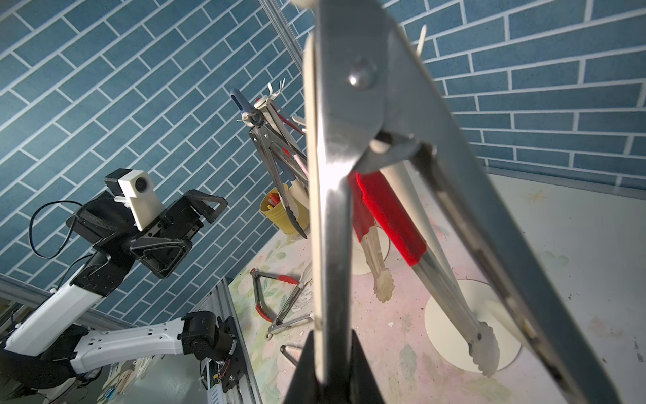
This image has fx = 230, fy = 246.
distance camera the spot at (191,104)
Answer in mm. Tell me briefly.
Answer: Roughly 690 mm.
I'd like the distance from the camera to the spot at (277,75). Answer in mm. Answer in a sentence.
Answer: I'd say 795 mm.
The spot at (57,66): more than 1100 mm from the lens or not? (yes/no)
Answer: no
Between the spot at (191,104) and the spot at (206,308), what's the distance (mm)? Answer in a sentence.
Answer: I'd say 654 mm.
